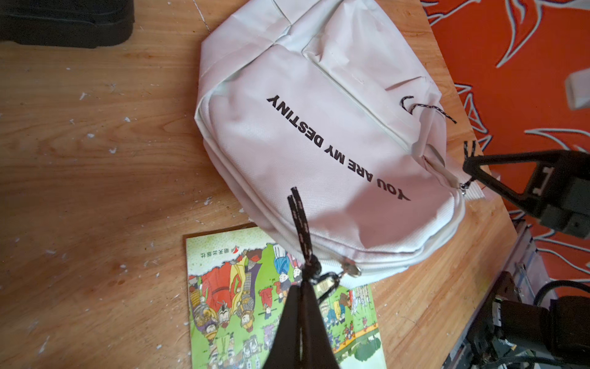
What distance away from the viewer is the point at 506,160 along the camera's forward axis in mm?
231

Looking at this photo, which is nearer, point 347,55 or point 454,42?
point 347,55

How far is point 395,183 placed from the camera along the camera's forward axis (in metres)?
0.233

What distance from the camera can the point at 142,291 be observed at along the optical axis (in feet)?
0.517

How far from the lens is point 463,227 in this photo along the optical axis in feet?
1.276

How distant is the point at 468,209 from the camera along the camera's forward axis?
1.349 ft

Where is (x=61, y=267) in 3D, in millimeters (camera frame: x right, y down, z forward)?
(-162, 58, 141)

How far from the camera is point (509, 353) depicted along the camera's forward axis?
343 mm

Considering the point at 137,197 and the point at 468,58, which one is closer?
the point at 137,197

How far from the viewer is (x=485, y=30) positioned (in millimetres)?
509

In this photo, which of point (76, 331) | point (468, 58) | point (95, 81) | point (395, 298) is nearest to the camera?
point (76, 331)

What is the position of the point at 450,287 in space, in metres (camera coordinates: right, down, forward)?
(0.241, 0.165, 0.331)

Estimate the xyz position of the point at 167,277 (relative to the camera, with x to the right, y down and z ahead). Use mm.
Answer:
(-107, 76, 167)

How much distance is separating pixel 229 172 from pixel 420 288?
30.9 cm

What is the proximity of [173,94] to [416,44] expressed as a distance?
20.12 inches

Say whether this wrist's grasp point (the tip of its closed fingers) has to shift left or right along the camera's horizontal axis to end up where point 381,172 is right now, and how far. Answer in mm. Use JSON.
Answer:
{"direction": "right", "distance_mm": 96}

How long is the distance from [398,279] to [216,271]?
0.239m

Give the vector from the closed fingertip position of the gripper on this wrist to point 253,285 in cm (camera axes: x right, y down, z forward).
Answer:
(-4.2, 4.2, 9.6)

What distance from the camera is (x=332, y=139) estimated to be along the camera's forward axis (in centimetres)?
23.2

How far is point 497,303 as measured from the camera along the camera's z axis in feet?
1.198

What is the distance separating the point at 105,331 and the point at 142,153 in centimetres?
12.4

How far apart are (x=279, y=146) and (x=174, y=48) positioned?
14.6 centimetres

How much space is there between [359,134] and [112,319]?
0.279m

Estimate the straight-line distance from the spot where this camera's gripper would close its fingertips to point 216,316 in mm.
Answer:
120

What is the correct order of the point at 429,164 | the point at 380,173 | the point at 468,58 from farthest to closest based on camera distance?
the point at 468,58
the point at 429,164
the point at 380,173

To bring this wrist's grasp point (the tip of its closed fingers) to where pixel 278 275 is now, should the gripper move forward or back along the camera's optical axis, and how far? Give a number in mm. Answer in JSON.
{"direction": "forward", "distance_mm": 108}

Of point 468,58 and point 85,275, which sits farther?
point 468,58
